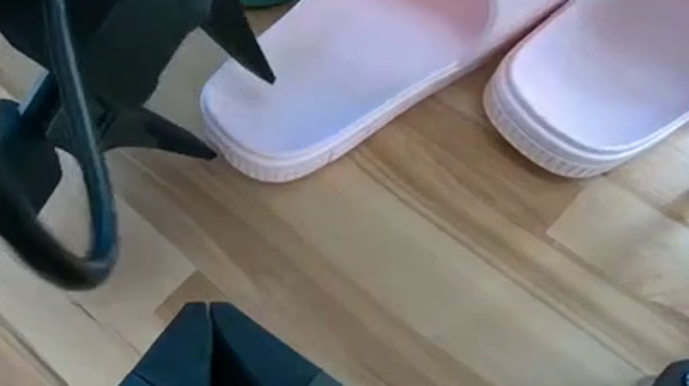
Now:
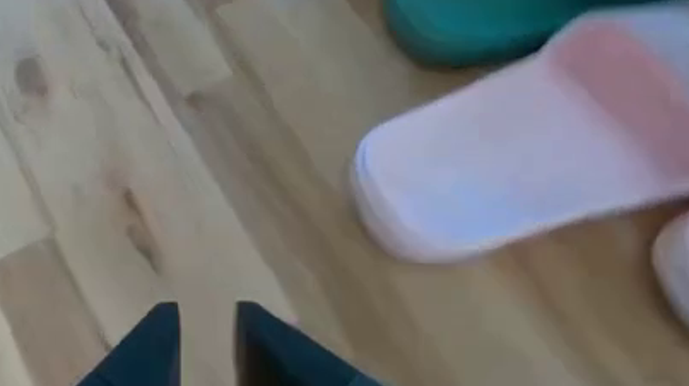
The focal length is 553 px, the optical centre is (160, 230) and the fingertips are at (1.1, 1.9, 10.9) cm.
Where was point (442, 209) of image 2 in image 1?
[288, 126]
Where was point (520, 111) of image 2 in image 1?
[337, 20]
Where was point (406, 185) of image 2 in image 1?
[251, 116]
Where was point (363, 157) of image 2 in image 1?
[207, 104]
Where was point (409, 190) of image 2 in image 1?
[255, 119]
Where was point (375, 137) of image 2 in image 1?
[214, 82]
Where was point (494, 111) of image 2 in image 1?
[315, 27]
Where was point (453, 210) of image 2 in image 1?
[299, 124]
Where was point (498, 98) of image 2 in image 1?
[315, 14]
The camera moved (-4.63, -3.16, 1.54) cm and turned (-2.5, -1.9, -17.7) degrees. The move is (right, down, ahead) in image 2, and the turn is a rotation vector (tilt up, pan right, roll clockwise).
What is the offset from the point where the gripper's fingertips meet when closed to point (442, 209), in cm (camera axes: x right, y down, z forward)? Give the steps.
In image 1: (288, 126)
Lens distortion: small
Without the rotation = (288, 126) rotated by (2.5, 1.9, 17.7) degrees = (338, 148)
Disparity in x = 338 − 442 = -104 px
Pixels from centre = 338 − 160 = 178 px
Depth = (focal length × move right − pixels from centre × move ahead) ÷ disparity = (553 × (-4.63) − 178 × 1.54) ÷ (-104) = (-2560.39 − 274.12) ÷ (-104) = -2834.51 ÷ (-104) = 27.3 cm
Right of the camera = (x − centre x) × depth ÷ focal length = (442 − 160) × 27.3 ÷ 553 = 13.9 cm
Down from the camera = (y − centre y) × depth ÷ focal length = (209 − 230) × 27.3 ÷ 553 = -1.0 cm
Offset = (right, down, depth) − fingertips = (13.9, -1.0, 27.3) − (1.1, 1.9, 10.9) = (12.8, -2.9, 16.4) cm
Between the fingers? no
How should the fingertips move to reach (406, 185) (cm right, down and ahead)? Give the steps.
In image 1: (251, 116)
Lens distortion: small
Without the rotation = (251, 116) rotated by (2.5, 1.9, 17.7) degrees = (305, 127)
Disparity in x = 305 − 406 = -101 px
Pixels from centre = 305 − 160 = 145 px
Depth = (focal length × move right − pixels from centre × move ahead) ÷ disparity = (553 × (-4.63) − 145 × 1.54) ÷ (-101) = (-2560.39 − 223.3) ÷ (-101) = -2783.69 ÷ (-101) = 27.6 cm
Right of the camera = (x − centre x) × depth ÷ focal length = (406 − 160) × 27.6 ÷ 553 = 12.3 cm
Down from the camera = (y − centre y) × depth ÷ focal length = (185 − 230) × 27.6 ÷ 553 = -2.2 cm
Offset = (right, down, depth) − fingertips = (12.3, -2.2, 27.6) − (1.1, 1.9, 10.9) = (11.2, -4.1, 16.7) cm
Between the fingers? no
